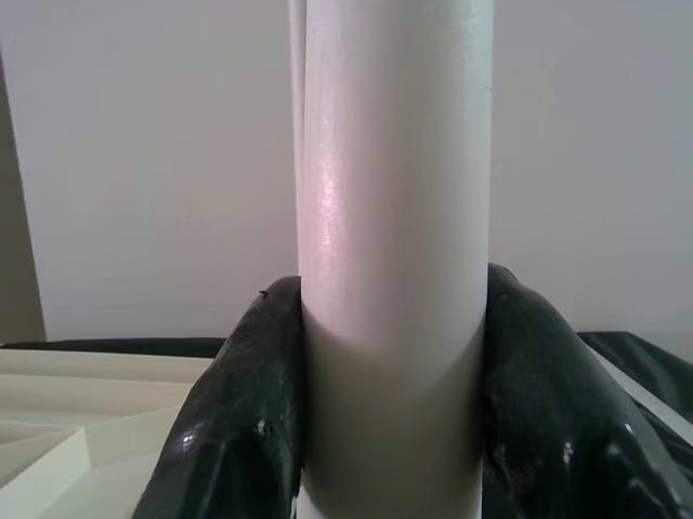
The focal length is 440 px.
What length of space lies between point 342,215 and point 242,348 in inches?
1.00

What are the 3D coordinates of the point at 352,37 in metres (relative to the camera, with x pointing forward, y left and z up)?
(0.067, -0.001, 0.033)

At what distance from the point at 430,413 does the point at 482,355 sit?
1.3cm

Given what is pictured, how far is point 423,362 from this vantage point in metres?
0.067

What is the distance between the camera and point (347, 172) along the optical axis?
2.69 inches

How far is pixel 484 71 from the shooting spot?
0.069 m

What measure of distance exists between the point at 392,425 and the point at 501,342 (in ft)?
0.069

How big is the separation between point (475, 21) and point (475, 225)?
0.031m

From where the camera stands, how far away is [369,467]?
70 mm

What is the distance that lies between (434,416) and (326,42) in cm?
6.1

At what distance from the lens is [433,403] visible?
0.068 metres

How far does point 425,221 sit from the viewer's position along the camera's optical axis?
0.217 feet

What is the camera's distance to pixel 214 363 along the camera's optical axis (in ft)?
0.215

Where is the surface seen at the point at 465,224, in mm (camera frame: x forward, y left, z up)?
(68, -18, 5)

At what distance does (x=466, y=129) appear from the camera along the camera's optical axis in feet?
0.221

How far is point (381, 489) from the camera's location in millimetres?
70

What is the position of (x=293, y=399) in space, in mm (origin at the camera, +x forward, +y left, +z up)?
(66, 8, -22)
